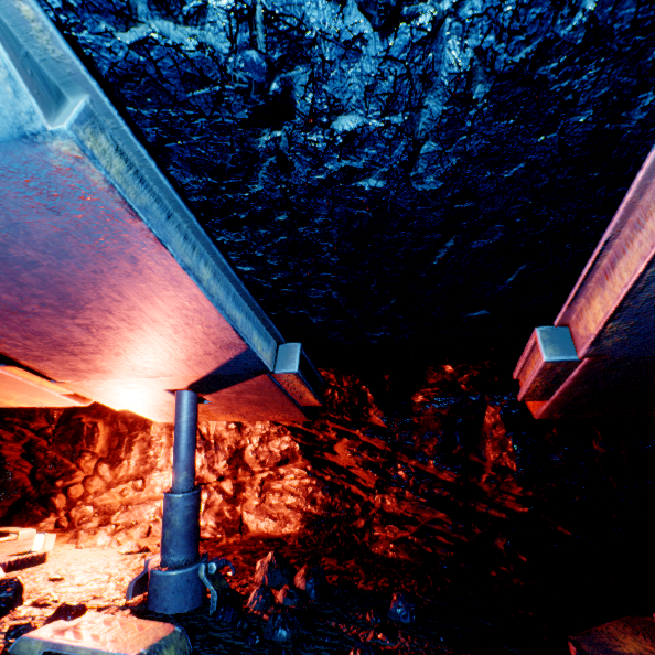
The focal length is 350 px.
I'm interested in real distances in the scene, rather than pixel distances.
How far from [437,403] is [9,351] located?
395 centimetres

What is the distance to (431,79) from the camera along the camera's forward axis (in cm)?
111

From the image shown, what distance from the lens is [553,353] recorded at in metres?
1.87

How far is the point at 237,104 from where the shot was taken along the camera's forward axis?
118 centimetres

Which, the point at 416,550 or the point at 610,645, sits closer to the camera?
the point at 610,645

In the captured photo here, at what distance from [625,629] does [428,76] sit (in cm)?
347

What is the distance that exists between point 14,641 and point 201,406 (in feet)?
5.20

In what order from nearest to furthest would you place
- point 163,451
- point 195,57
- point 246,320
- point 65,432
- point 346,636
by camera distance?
point 195,57, point 246,320, point 346,636, point 163,451, point 65,432

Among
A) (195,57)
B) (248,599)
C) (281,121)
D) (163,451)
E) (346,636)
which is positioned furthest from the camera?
(163,451)

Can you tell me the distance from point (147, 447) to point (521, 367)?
4.97m

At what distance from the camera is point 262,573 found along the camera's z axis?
2776 millimetres

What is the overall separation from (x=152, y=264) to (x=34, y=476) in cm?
642

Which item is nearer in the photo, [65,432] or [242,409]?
[242,409]

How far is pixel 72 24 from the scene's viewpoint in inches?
39.9

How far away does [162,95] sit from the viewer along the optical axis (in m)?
1.16

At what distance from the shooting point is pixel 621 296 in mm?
1376

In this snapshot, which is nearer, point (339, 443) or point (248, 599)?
point (248, 599)

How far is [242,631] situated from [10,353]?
2220 millimetres

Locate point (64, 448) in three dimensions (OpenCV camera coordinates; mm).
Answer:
(-4105, 1892, 5539)

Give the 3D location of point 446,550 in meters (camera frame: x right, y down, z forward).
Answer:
(1.18, 2.23, 3.48)

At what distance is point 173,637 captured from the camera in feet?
6.07

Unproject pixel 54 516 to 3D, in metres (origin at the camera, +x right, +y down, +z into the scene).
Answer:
(-3.71, 2.58, 4.82)

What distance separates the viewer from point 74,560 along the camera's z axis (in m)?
3.38
